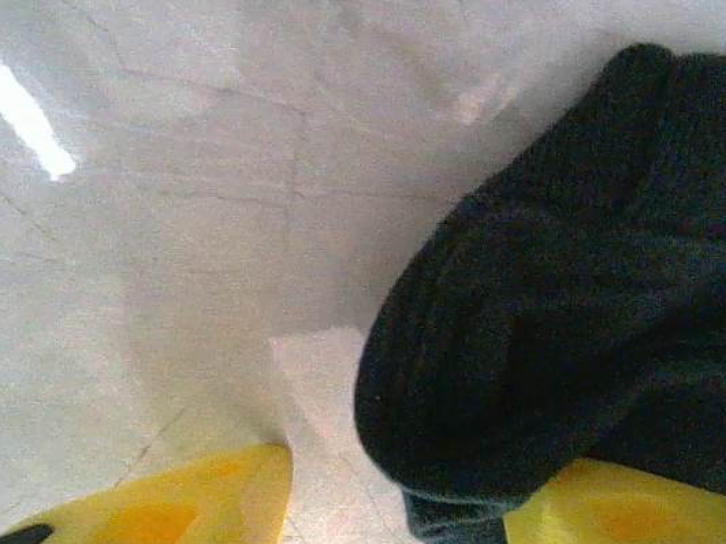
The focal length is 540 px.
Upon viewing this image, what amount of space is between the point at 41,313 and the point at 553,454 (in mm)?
71

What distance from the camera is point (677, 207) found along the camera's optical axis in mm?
61

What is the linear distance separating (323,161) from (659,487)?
61mm

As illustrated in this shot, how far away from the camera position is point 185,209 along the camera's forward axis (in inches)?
2.70

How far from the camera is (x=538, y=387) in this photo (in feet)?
0.228

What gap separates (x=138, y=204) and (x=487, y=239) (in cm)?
4.3

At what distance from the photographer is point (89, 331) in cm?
7.7

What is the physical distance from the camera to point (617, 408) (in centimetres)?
6.8

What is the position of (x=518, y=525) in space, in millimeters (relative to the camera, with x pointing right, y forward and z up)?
(23, 79, -38)

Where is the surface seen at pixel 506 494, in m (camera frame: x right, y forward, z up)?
(0.018, 0.065, -0.027)

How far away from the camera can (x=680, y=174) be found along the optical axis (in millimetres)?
59

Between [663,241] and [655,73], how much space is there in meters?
0.019

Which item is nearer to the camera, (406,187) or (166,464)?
(406,187)

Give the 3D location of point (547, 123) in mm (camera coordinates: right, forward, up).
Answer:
(23, 66, 19)

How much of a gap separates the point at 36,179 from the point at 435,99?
49mm

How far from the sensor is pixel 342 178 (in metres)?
0.068

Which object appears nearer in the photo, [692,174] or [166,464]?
[692,174]

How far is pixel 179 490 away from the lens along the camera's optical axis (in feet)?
0.239

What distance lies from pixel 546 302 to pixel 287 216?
34mm

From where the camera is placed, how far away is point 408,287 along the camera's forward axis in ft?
0.220
